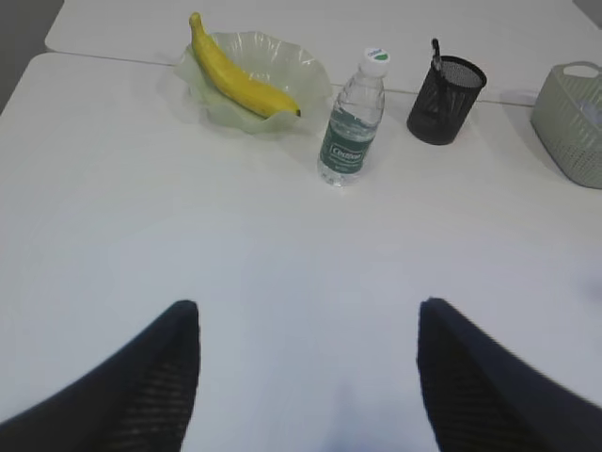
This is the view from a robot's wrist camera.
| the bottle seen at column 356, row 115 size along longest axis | 17 centimeters. |
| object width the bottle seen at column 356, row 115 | 6 centimeters. |
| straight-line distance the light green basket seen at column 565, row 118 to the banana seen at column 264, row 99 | 46 centimeters. |
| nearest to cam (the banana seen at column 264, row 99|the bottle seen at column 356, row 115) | The bottle. |
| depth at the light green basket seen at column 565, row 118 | 71 centimeters. |
